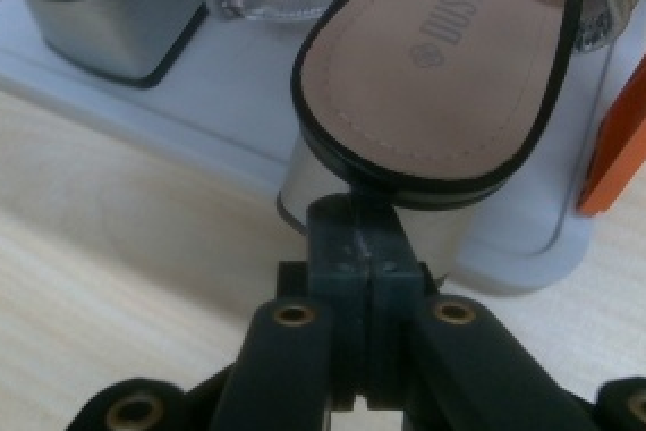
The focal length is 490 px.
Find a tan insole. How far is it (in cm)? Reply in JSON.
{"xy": [427, 69], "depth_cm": 9.6}
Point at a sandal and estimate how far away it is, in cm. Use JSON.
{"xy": [443, 41], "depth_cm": 10.1}
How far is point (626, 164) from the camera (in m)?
0.138
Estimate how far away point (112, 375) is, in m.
0.154
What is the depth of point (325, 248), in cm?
8.5
